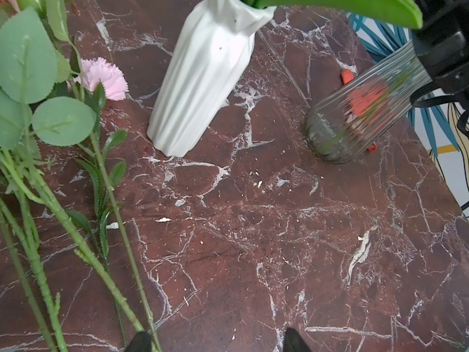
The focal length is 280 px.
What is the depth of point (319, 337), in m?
0.33
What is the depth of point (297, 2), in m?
0.16
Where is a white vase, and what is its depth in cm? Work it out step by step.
Pixel: (212, 53)
Endpoints: (175, 48), (237, 80)
Size in pixels = sqrt((237 - 175)^2 + (80 - 48)^2) = 70 px
True size: about 5.7 cm
Depth = focal length * true size / size in pixels = 280 * 5.7 / 70 = 22.8 cm
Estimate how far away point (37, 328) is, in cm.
21.9
